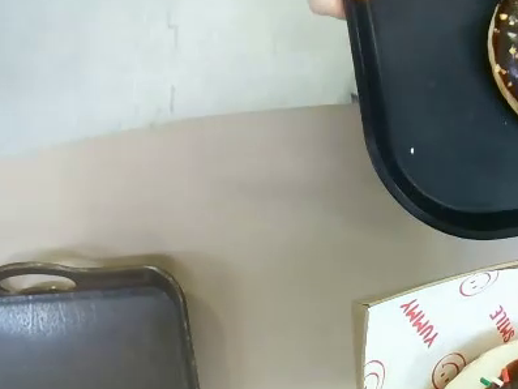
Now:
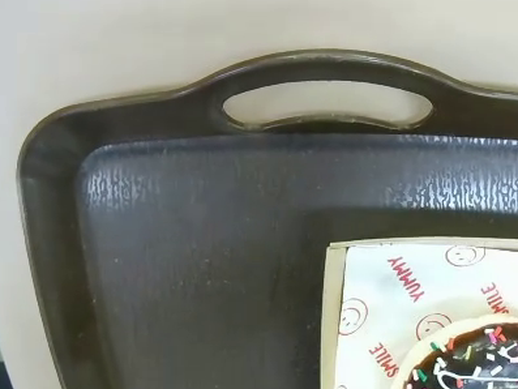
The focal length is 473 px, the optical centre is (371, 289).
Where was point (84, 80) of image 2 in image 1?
out of view
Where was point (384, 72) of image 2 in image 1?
[40, 270]
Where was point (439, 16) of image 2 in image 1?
[81, 224]
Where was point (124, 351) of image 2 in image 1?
out of view
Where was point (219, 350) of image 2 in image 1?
out of view
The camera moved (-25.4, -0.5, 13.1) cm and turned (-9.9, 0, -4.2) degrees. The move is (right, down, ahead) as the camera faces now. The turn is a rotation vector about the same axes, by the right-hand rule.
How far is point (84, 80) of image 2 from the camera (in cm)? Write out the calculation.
Match in image 1: out of view, so can't triangulate
Depth by eye ~ 18.0 cm
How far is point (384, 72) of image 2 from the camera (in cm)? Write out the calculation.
Match in image 1: (40, 270)
Lens distortion: too large to triangulate
Depth by eye ~ 16.1 cm
